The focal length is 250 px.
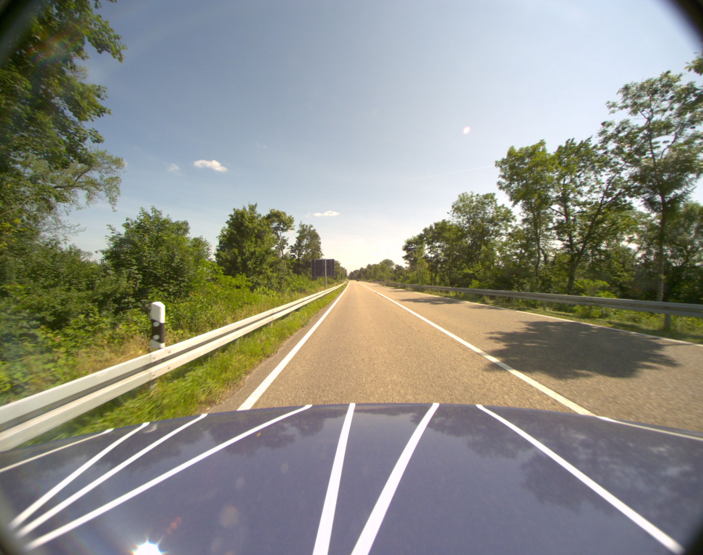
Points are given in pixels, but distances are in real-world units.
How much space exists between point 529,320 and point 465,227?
24152 millimetres

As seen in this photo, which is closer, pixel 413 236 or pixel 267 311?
pixel 267 311

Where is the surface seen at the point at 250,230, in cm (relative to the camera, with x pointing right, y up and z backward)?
(-935, 457, -2249)

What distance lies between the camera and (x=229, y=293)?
35.9 feet

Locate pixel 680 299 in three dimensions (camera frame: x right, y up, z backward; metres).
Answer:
(29.30, -1.67, -22.07)

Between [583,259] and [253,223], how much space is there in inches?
1061

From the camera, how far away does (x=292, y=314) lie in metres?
8.76

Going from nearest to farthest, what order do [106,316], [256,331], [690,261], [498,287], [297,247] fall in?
[256,331]
[106,316]
[498,287]
[690,261]
[297,247]

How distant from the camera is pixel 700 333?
295 inches

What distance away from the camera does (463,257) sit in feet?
123

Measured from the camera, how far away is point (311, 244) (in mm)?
41161

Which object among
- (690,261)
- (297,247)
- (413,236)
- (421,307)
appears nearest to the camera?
(421,307)

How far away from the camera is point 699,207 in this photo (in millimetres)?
22571

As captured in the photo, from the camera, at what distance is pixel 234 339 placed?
4.76 metres

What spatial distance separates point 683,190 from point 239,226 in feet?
95.0

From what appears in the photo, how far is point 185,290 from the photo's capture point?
1077 cm

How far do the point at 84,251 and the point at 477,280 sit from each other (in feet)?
163

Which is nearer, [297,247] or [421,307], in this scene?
[421,307]

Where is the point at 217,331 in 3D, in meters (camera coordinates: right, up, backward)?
(-3.94, -1.48, -7.18)

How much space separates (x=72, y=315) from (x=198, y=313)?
306cm

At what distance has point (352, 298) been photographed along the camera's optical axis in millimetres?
21037

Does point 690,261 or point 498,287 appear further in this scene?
point 690,261

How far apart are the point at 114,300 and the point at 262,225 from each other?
65.6 ft
